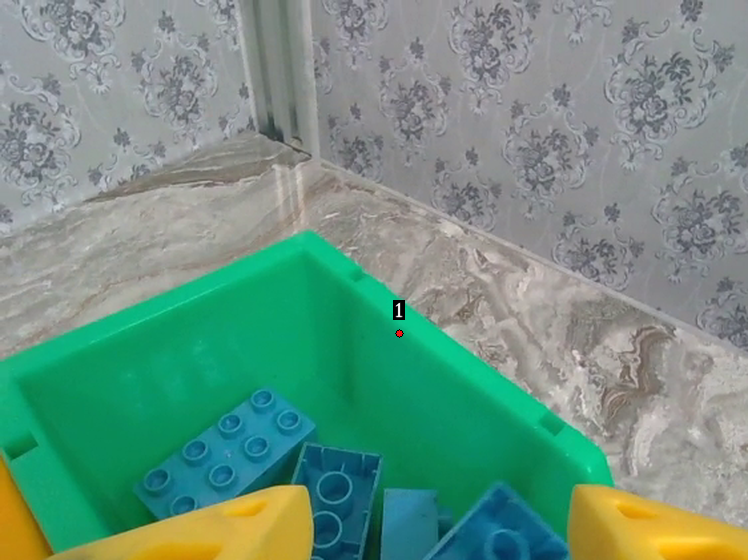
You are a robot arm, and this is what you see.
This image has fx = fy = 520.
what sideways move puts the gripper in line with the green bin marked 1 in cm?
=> 1.4 cm left.
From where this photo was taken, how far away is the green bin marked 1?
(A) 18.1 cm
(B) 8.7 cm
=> A
